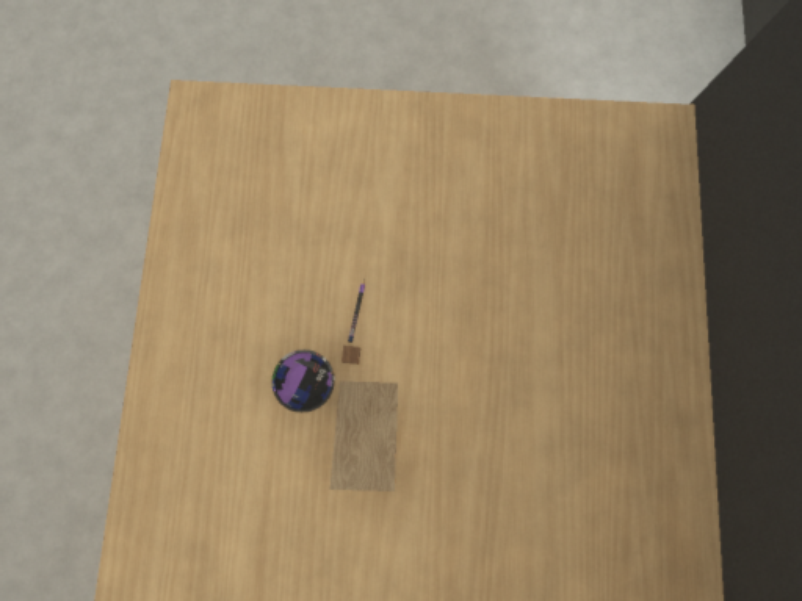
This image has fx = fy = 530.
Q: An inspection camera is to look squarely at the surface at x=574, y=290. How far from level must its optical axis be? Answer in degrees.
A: 90 degrees
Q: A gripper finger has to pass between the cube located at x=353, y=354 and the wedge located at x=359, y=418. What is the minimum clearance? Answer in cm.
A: 2.9 centimetres
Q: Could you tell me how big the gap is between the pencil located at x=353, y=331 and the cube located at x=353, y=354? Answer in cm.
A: 0.8 centimetres
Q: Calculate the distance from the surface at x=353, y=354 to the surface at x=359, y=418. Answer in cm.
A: 10.6 centimetres
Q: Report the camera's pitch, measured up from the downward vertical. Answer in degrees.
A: 11 degrees
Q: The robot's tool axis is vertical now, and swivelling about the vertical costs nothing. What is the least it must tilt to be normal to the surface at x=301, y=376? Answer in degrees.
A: 1 degree
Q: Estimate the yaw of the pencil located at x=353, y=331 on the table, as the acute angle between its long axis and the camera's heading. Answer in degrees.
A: 11 degrees
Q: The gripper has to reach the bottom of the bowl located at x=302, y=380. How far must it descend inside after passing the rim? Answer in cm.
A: 3.6 centimetres
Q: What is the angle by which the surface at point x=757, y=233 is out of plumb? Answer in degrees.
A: 0 degrees
